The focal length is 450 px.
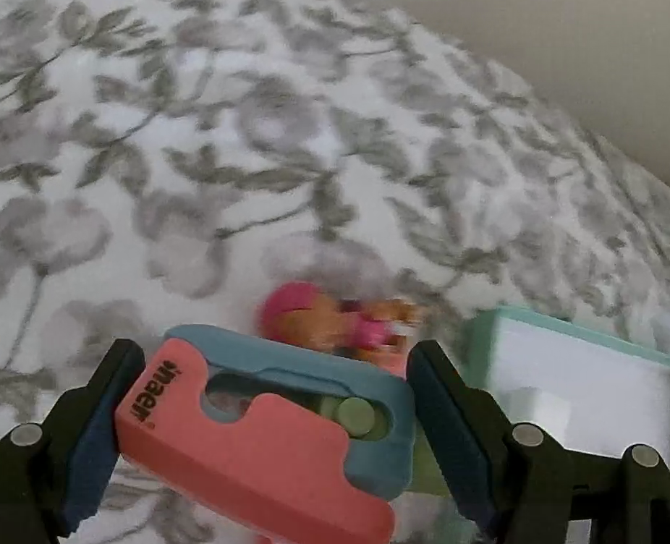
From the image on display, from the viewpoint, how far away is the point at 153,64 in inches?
10.03

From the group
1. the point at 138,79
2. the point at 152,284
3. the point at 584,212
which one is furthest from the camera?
the point at 584,212

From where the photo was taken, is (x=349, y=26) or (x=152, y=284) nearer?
(x=152, y=284)

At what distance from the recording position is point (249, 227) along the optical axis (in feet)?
0.801

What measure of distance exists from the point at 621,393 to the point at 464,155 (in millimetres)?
242

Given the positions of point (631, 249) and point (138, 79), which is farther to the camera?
point (631, 249)

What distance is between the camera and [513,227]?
31.3 centimetres

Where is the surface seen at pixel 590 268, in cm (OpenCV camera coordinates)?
(21.8, 0.2, 33.4)

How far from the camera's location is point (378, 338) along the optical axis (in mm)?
217

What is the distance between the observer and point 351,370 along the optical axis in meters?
0.109

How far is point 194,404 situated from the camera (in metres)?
0.092

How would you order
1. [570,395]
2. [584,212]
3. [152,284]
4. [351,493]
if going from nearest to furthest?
[351,493]
[152,284]
[570,395]
[584,212]

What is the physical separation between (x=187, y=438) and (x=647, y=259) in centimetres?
48.0

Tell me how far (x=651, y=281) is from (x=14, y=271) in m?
0.537

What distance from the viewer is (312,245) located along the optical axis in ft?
0.836

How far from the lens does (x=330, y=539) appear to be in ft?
0.284

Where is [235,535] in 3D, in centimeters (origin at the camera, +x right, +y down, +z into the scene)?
(-4.4, 13.2, 18.9)

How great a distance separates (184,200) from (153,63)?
0.107 m

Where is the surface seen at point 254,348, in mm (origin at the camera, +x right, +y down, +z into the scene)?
(-19, 19, 106)

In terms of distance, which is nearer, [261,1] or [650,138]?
[261,1]

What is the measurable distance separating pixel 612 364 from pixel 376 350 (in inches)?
9.29

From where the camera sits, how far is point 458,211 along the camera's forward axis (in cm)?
30.3

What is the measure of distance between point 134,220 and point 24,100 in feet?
0.384
